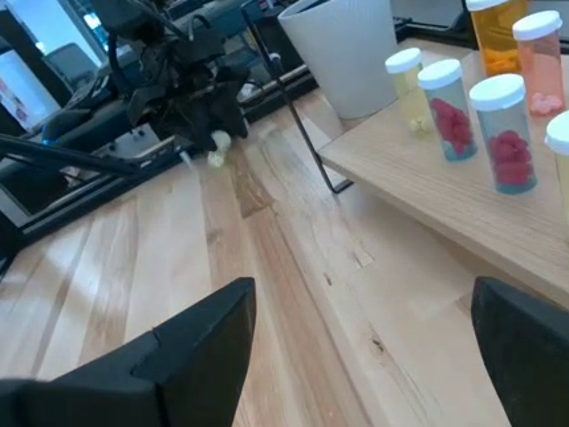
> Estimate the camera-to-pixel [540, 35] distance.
about 0.259 meters
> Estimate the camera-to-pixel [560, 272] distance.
about 0.183 meters
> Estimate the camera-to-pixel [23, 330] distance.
about 0.491 meters
